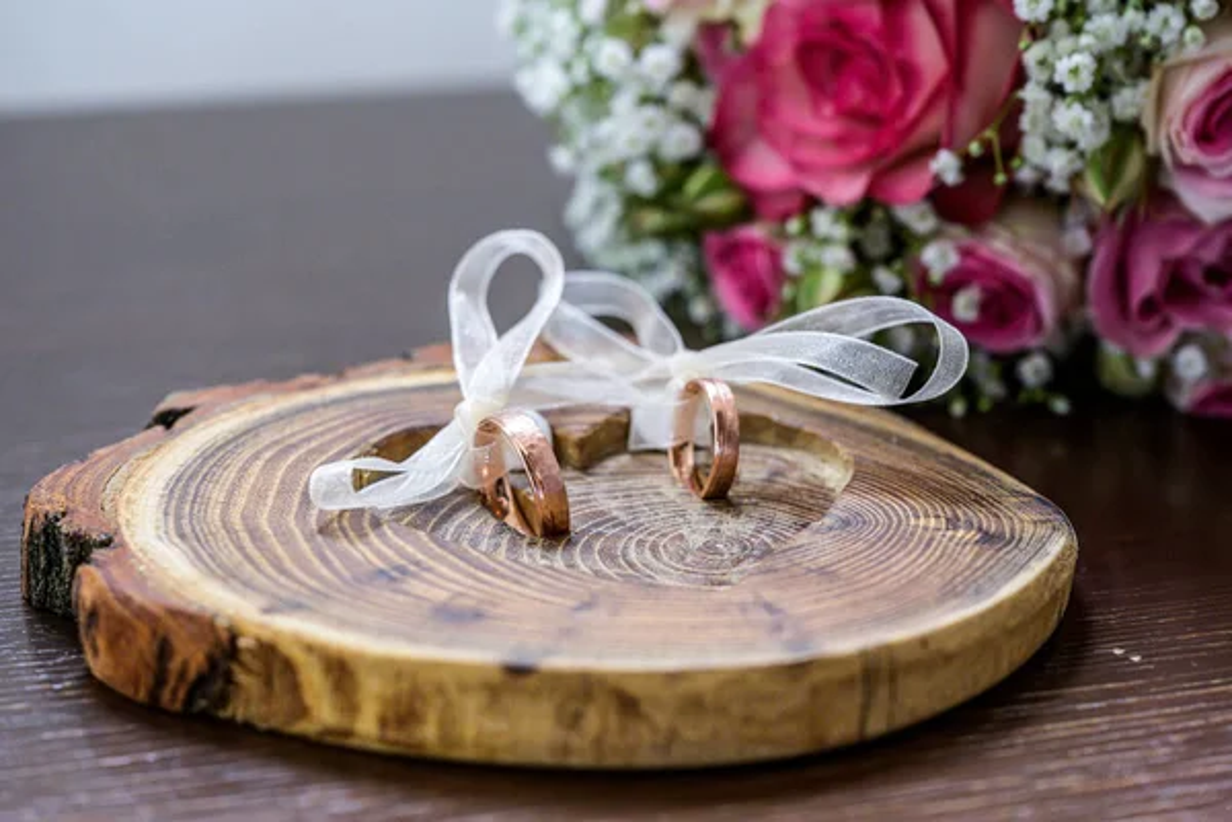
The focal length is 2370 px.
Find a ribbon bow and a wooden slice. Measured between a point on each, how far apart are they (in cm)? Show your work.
Ribbon bow: pixel (742, 362), depth: about 41.7 cm
Wooden slice: pixel (549, 623), depth: about 33.9 cm
Offset in the image plane: about 5.0 cm
Depth offset = 41.7 - 33.9 = 7.8 cm
Distance = sqrt(offset in the image plane^2 + depth offset^2) = sqrt(5.0^2 + 7.8^2) = 9.3 cm
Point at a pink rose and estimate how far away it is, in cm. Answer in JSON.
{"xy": [1007, 280], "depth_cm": 47.7}
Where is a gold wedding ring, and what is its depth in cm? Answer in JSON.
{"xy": [539, 477], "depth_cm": 37.4}
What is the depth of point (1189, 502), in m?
0.439
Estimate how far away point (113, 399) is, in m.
0.480
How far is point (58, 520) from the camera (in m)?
0.365
